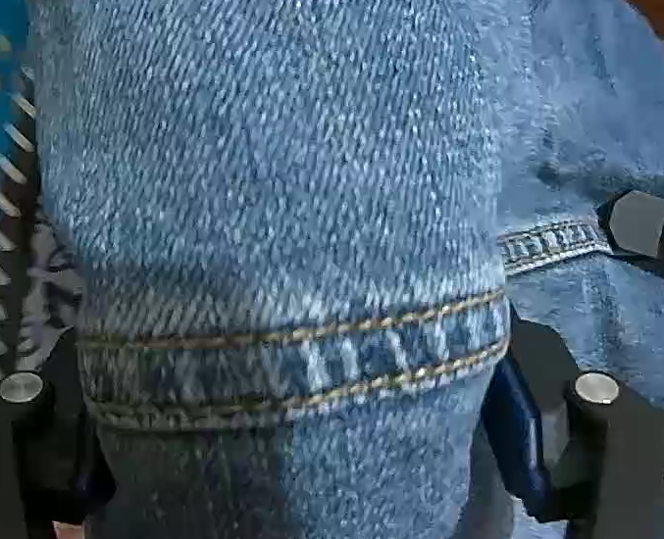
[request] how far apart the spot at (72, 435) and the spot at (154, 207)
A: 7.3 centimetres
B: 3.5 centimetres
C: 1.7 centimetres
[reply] B
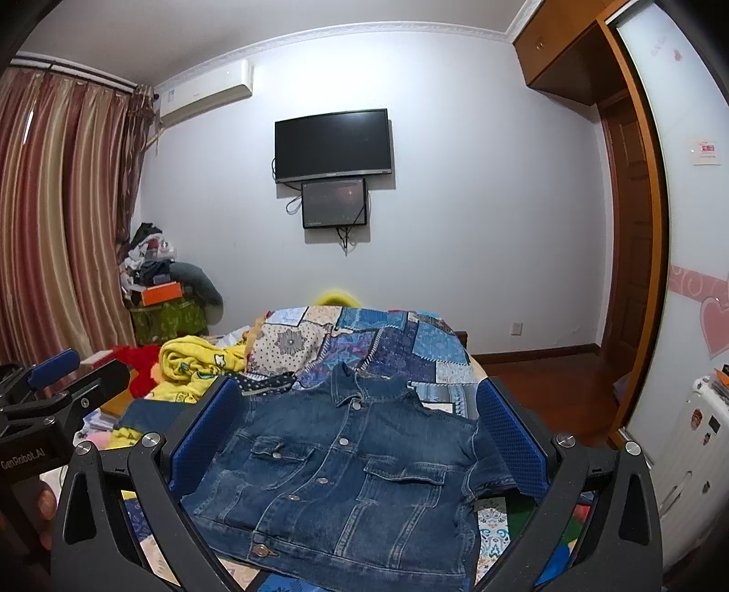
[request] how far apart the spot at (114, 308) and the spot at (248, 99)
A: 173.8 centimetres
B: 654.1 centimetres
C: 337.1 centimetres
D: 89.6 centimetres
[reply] A
